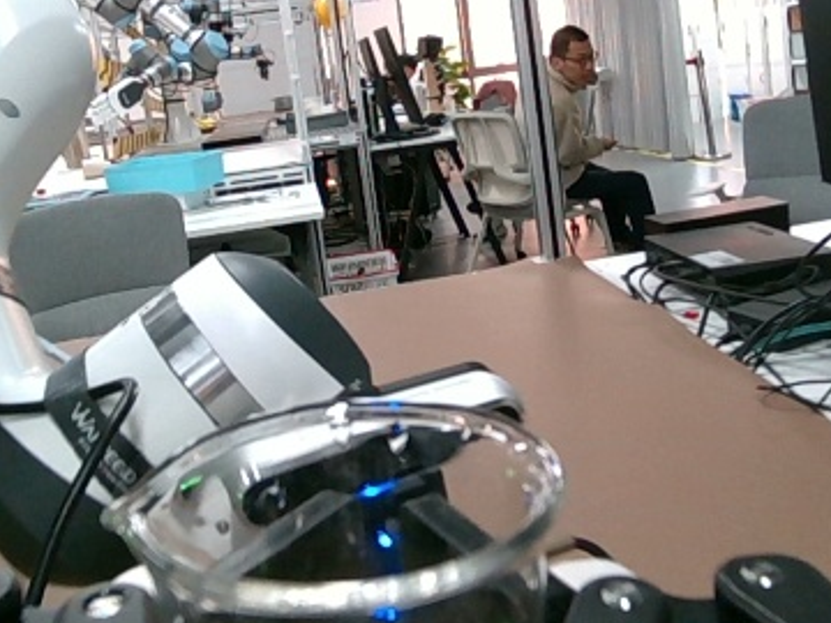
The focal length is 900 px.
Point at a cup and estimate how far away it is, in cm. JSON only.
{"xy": [340, 552], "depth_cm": 13.2}
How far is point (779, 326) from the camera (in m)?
0.969
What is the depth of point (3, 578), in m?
0.105
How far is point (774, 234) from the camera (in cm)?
130.1
